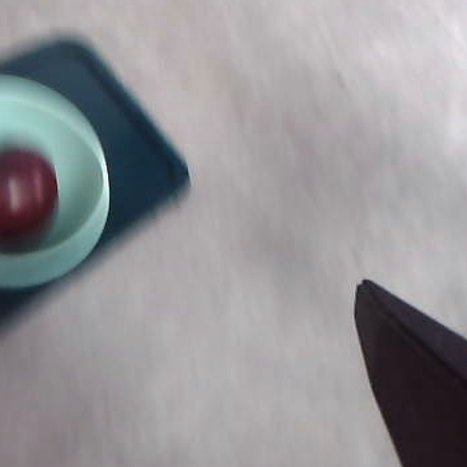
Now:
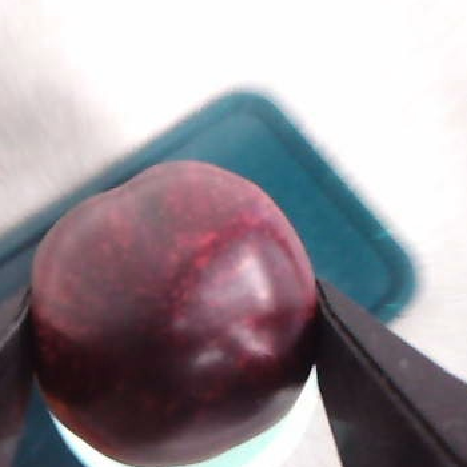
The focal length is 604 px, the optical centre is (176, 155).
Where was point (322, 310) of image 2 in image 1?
on the gripper
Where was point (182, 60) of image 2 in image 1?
[18, 13]
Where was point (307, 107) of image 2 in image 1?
[114, 60]
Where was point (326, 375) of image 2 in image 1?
on the gripper
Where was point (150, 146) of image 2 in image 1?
out of view
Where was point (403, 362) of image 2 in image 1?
on the gripper
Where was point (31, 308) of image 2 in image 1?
on the gripper
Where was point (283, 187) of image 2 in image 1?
[93, 110]
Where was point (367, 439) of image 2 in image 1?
on the gripper
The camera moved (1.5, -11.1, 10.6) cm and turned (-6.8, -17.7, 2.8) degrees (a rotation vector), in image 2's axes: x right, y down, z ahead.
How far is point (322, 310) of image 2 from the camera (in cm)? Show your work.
Same point in image 1: it moves with the camera, so can't triangulate
Depth by eye: about 10.9 cm
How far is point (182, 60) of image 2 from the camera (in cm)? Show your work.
Same point in image 1: (18, 13)
Lens distortion: small
With the camera's turn undone = (18, 13) rotated by (6.8, 17.7, -2.8) degrees = (198, -56)
Parallax in y = -56 - 60 = -116 px
Pixels from centre = -56 - 155 = -211 px
Depth = (focal length * move down - pixels from centre * move ahead) / parallax = (604 * (-11.1) - (-211) * 10.6) / (-116) = (-6704.4 - (-2236.6)) / (-116) = -4467.8 / (-116) = 38.5 cm
